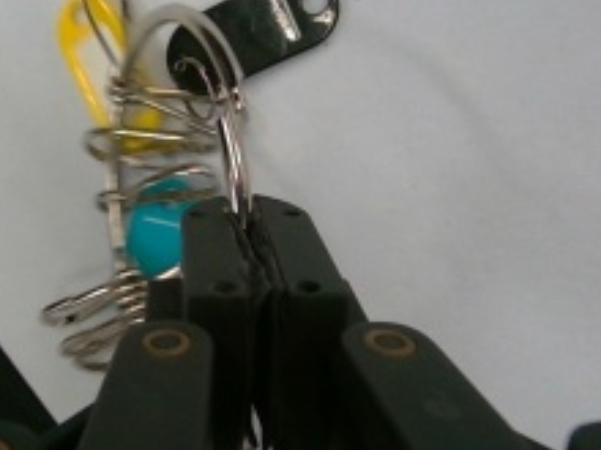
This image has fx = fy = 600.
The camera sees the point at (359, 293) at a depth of 166 millimetres.
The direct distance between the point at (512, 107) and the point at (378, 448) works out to 112 millimetres.
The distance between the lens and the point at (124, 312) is 174 millimetres.
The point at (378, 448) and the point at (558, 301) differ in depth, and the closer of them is the point at (378, 448).
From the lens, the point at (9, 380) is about 262 millimetres away.
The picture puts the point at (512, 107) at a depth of 154 millimetres.
